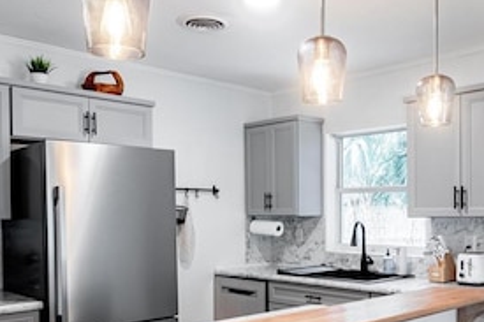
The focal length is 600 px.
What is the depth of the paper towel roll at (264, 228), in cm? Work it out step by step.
Endpoints: (248, 226), (284, 229)
True span ≈ 29.7 cm
Apparent span = √((284 - 248)² + (229 - 226)²) = 36 px
Distance from the camera = focal length · true span / apparent span = 600 · 29.7 / 36 = 495.0 cm
